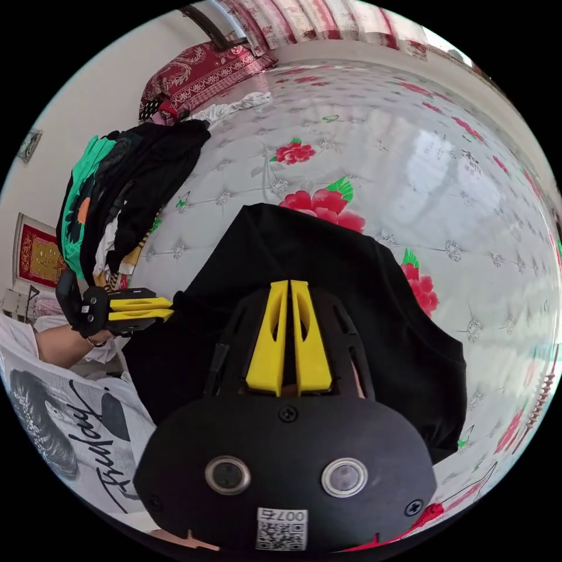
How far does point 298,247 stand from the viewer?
0.761 ft

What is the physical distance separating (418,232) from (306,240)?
17.8 centimetres

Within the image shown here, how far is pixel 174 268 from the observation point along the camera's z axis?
0.310 metres

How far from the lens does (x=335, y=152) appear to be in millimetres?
260

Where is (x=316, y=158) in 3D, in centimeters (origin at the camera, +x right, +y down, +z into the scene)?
(6.7, -26.0, 26.8)

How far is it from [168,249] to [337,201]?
37.7 centimetres

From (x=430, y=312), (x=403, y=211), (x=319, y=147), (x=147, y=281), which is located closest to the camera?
(x=430, y=312)

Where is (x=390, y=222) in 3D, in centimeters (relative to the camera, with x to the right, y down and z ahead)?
(16.5, -10.1, 20.9)

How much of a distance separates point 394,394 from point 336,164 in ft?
1.277

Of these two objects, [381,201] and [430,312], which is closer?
[430,312]

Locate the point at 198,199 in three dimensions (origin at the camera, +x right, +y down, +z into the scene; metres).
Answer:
(-0.205, -0.218, 0.339)

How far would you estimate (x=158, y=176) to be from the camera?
34.0 cm

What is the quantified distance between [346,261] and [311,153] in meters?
0.259

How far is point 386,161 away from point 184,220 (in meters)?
0.460

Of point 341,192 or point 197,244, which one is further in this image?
point 197,244

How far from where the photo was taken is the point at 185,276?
0.295 metres

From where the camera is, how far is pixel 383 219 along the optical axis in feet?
0.698

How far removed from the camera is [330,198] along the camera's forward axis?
24.3 centimetres

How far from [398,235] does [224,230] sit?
0.975 ft

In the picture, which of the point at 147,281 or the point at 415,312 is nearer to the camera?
the point at 415,312

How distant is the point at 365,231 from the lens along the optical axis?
0.717ft

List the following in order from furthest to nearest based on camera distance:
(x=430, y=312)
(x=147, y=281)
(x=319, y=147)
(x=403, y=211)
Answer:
(x=147, y=281), (x=319, y=147), (x=403, y=211), (x=430, y=312)

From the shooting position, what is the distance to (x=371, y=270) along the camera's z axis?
0.192m
